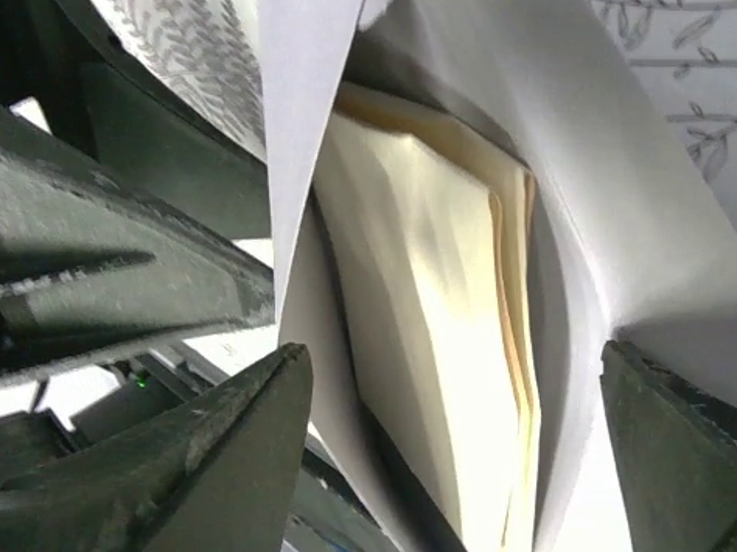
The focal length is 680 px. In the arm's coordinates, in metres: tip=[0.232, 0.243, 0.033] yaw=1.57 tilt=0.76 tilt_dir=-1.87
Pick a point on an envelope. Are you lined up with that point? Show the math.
Envelope: at (450, 25)
Where the gripper would land, going straight down: (532, 295)
Gap right in the image ≈ -0.017 m
Gap up in the image ≈ 0.064 m
Image right, in the arm's axes = (cos(yaw), sin(yaw)) = (cos(1.57), sin(1.57)) = (0.001, 1.000)
Image up, in the arm's axes = (-sin(yaw), cos(yaw)) = (-1.000, 0.001)
Move = gap right × image right + gap up × image up = -0.017 × (0.001, 1.000) + 0.064 × (-1.000, 0.001) = (-0.064, -0.017) m
Target = tip + move = (0.232, 0.243) + (-0.064, -0.017) = (0.168, 0.226) m
Length of the move = √((-0.064)² + (-0.017)²) = 0.066 m
Lined up (within 0.02 m)? 0.066 ≥ 0.02, so no
